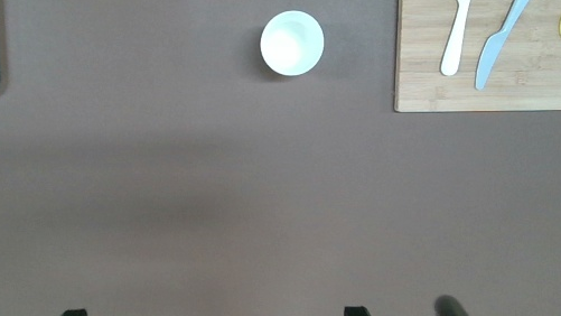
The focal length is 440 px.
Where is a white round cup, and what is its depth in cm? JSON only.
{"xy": [292, 37], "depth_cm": 55.9}
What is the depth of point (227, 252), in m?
0.653
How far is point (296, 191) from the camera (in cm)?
63.4
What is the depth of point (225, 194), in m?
0.638
